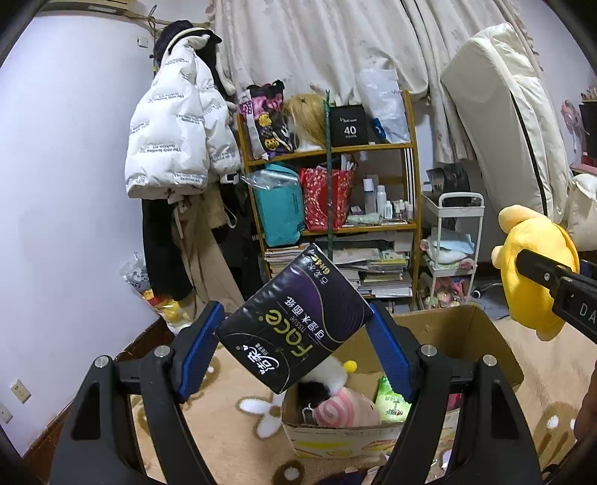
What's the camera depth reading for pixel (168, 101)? 57.9 cm.
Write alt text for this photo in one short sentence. A black two-jawed gripper holds a dark packet above a cardboard box in a cluttered room.
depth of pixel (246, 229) 110.0 cm.
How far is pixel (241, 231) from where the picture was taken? 110.3 cm.
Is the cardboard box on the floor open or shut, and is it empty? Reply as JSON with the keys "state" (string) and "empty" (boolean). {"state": "open", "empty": false}
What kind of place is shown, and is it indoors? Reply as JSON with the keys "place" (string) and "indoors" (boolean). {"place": "cluttered room in a home", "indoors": true}
